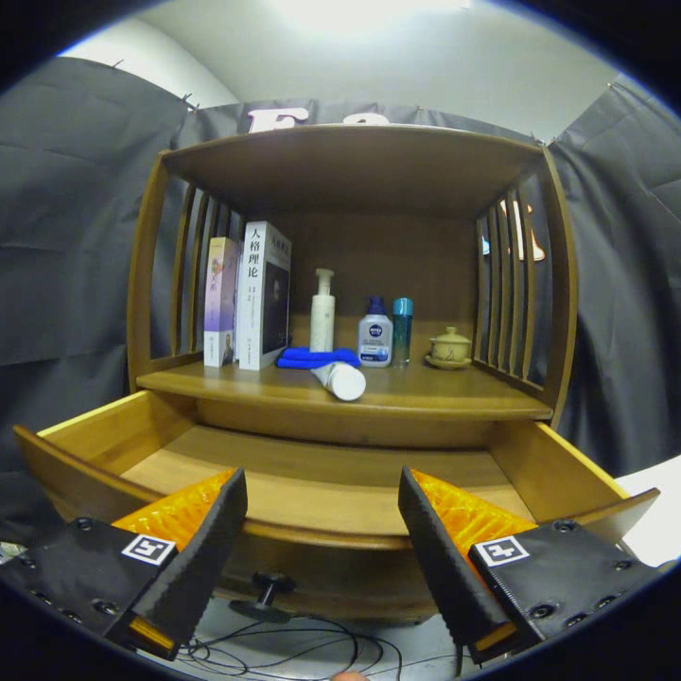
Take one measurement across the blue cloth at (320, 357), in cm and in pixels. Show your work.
True size ~ 13.1 cm
Edges: (279, 357), (357, 357)
Apparent size = 357 - 279 = 78 px
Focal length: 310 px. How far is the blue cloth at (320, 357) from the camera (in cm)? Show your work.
Distance from the camera = focal length * true size / apparent size = 310 * 13.1 / 78 = 52.1 cm
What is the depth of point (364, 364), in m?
0.547
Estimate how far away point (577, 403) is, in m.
0.813
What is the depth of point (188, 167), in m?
0.377
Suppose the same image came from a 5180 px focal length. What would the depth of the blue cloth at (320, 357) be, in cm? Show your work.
Distance from the camera = focal length * true size / apparent size = 5180 * 13.1 / 78 = 870.0 cm
